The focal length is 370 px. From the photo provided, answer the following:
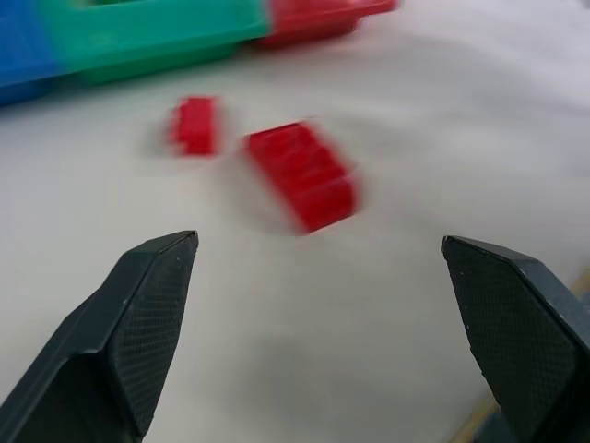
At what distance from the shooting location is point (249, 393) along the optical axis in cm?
10.9

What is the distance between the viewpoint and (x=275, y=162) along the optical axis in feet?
0.571

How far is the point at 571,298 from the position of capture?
0.215 feet

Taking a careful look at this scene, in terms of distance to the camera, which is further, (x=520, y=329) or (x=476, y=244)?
(x=476, y=244)

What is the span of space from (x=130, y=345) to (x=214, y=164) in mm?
132

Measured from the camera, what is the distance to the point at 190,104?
202 millimetres

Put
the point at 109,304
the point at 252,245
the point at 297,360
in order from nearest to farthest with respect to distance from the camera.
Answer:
1. the point at 109,304
2. the point at 297,360
3. the point at 252,245

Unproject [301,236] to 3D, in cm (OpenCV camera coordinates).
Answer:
(0.3, 0.6, 15.9)

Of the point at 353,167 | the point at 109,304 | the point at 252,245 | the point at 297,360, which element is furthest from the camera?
the point at 353,167

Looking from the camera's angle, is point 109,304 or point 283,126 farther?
point 283,126

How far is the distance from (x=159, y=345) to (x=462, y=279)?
0.240ft

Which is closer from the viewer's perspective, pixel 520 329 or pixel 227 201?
pixel 520 329

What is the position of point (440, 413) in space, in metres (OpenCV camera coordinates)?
(0.045, 0.059, 0.111)

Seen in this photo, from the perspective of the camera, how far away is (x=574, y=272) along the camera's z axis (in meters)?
0.157

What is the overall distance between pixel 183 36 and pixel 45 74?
0.075 metres

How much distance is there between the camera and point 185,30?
0.682ft

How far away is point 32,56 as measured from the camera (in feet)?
0.551

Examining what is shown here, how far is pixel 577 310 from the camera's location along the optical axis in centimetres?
6.3

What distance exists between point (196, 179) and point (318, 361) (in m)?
0.103

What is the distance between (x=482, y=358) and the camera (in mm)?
80

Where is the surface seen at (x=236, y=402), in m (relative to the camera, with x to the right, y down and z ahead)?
(-0.017, 0.053, 0.105)

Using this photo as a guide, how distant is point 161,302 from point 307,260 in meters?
0.083
